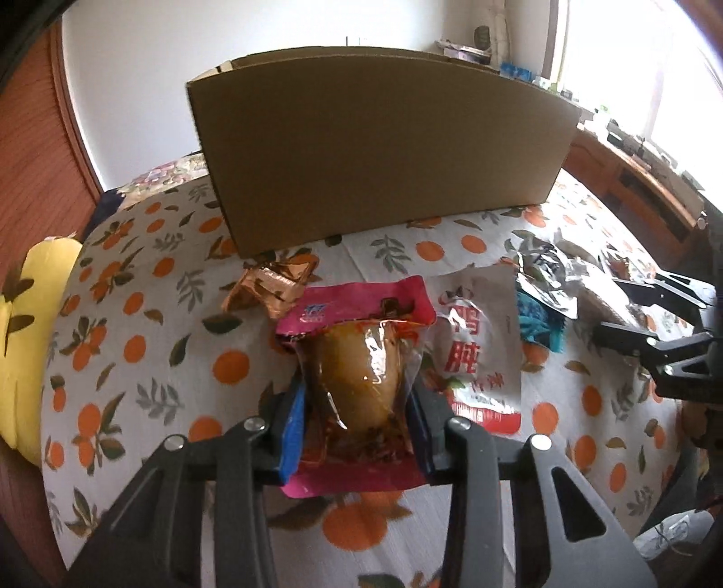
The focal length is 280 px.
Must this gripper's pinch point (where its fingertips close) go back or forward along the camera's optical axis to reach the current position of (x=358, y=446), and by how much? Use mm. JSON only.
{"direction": "back", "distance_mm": 41}

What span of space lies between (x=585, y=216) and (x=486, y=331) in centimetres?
26.9

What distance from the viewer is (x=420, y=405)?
86 millimetres

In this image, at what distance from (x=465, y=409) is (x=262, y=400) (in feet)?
0.311

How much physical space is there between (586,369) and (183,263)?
0.954 feet

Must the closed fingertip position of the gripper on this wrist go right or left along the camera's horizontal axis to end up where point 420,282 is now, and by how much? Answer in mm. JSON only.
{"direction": "right", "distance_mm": 32}

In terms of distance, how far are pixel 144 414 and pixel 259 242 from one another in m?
0.129

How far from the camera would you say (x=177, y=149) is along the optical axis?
52.71 inches

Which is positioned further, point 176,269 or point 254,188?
point 176,269

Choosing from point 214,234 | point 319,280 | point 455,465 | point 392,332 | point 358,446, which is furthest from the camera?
point 214,234

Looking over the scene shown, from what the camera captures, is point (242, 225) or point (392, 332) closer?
point (392, 332)

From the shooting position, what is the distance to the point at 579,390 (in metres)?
0.123

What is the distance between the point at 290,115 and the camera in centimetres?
11.0

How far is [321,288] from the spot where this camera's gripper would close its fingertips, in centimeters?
5.1

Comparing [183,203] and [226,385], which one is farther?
[183,203]

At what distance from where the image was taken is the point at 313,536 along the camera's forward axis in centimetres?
8.4

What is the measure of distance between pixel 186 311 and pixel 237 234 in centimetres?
5.9

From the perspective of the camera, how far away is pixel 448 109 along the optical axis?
0.130m

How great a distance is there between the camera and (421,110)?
0.127m

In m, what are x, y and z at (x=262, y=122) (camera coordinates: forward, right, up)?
(0.108, -0.047, 0.085)

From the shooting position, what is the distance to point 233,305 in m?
0.154

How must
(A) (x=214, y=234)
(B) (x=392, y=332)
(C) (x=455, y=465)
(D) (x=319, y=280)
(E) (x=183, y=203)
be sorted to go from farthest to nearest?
(E) (x=183, y=203) > (A) (x=214, y=234) > (D) (x=319, y=280) > (B) (x=392, y=332) > (C) (x=455, y=465)

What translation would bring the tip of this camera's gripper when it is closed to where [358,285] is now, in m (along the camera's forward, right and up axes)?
(0.016, -0.001, 0.042)

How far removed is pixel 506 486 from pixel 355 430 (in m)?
0.083

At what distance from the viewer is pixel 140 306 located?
0.494ft

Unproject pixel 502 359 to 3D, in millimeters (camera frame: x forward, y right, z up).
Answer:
(123, 71, -30)

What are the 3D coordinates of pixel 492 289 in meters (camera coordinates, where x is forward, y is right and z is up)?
(0.135, 0.070, 0.005)
